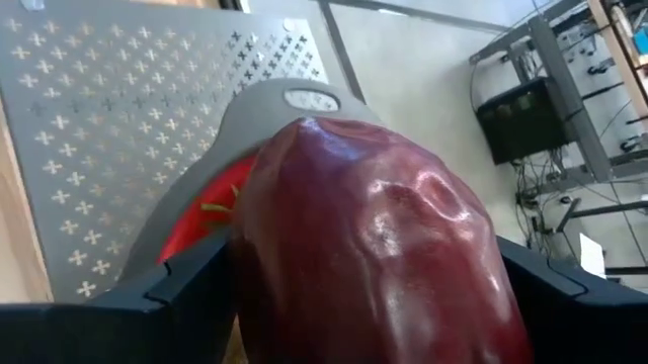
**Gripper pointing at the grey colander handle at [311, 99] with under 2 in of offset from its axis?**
yes

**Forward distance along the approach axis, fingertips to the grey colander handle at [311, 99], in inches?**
3.1 in

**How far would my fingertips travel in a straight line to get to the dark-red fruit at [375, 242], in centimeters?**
4.9 cm

